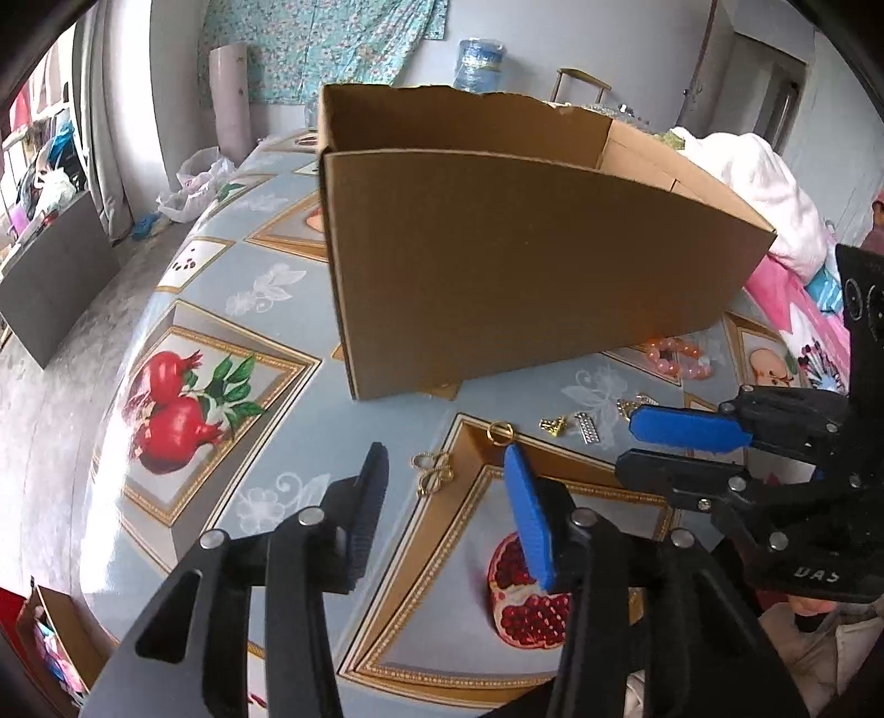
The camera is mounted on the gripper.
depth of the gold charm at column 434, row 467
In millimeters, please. 141
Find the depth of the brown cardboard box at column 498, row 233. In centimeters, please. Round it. 10
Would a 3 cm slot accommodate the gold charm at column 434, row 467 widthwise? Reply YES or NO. YES
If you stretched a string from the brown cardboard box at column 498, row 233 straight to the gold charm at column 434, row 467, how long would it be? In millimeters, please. 96
